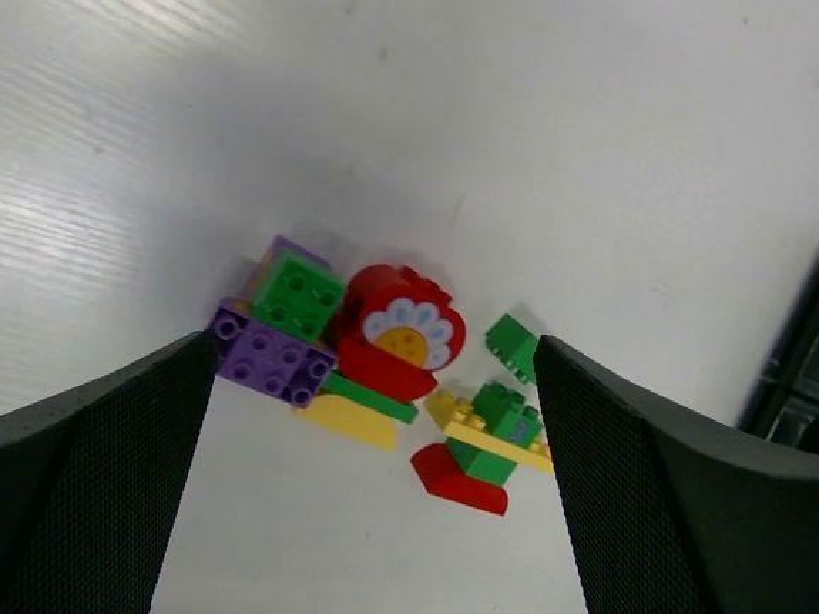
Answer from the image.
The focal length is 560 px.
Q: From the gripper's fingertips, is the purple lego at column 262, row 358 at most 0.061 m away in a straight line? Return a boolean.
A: false
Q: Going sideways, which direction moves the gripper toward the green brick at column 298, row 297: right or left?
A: left
